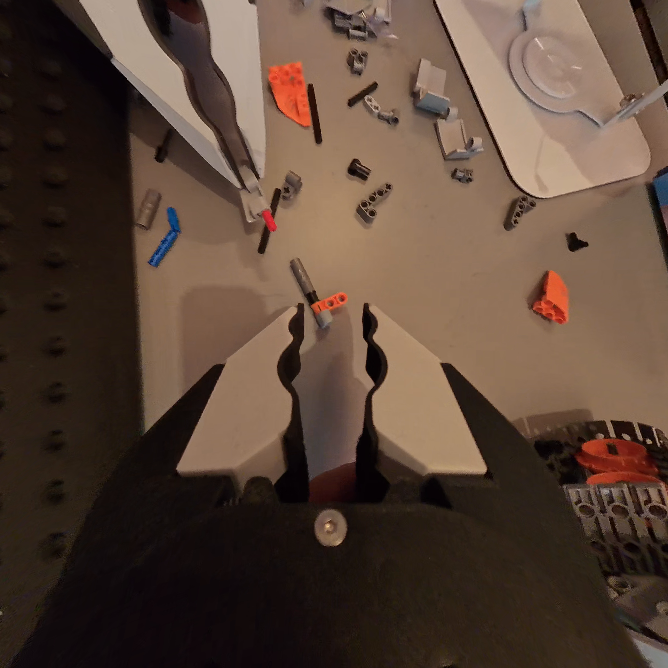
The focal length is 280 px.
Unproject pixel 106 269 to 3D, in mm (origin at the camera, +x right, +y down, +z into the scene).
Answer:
(-120, -34, 148)

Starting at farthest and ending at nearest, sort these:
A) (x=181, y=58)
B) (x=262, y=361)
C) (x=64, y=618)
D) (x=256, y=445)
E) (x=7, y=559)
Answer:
(x=181, y=58), (x=7, y=559), (x=262, y=361), (x=256, y=445), (x=64, y=618)

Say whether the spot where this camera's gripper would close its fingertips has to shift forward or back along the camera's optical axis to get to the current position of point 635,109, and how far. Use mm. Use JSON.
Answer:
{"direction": "forward", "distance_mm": 82}

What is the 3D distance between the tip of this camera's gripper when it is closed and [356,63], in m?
0.202

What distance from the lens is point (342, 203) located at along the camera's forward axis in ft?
0.655

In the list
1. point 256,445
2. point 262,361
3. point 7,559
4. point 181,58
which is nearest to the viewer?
point 256,445

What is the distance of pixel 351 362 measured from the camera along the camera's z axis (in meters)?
0.182

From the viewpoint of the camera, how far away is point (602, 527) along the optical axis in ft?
0.417

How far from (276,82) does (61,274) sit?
0.179 m

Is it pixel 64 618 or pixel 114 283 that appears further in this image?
pixel 114 283

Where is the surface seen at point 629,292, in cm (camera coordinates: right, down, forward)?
(25.1, -3.5, 23.8)

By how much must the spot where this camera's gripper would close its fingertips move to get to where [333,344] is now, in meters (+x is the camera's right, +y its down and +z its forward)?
(-0.001, 0.022, 0.029)

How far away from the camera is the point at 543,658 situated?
0.037 m

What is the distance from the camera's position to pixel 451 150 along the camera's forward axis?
8.82 inches

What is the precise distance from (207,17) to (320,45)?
149mm

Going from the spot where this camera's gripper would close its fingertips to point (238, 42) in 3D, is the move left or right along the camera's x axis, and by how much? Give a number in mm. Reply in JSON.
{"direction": "left", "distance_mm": 42}

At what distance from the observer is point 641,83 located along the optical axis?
0.288 m

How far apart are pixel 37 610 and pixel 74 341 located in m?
0.112

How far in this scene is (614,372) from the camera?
22.1 cm

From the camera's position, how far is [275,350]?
0.324 ft

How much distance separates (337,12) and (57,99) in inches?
8.13

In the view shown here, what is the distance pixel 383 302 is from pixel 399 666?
17.2 cm

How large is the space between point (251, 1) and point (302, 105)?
88mm

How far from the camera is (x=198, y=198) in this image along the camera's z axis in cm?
17.9

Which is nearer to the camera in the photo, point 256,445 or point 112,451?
point 256,445

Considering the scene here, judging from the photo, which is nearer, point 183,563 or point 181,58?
point 183,563

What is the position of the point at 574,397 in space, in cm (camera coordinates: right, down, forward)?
(18.1, 4.8, 21.0)
